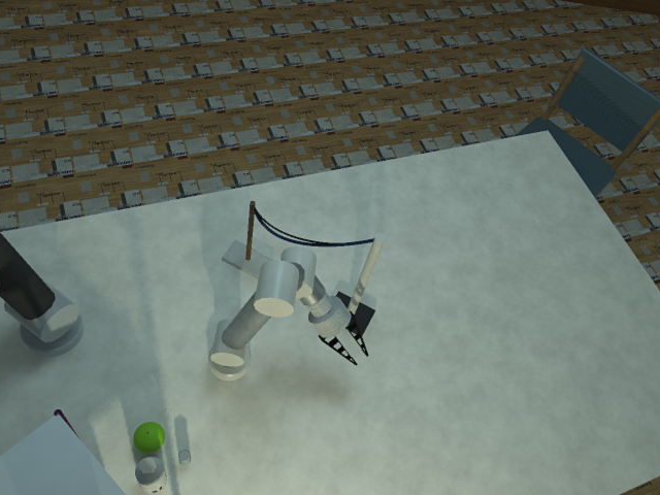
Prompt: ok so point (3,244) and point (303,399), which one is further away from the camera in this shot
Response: Point (303,399).

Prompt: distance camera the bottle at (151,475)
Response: About 1.23 m.

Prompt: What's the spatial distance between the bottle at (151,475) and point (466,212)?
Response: About 1.16 m.

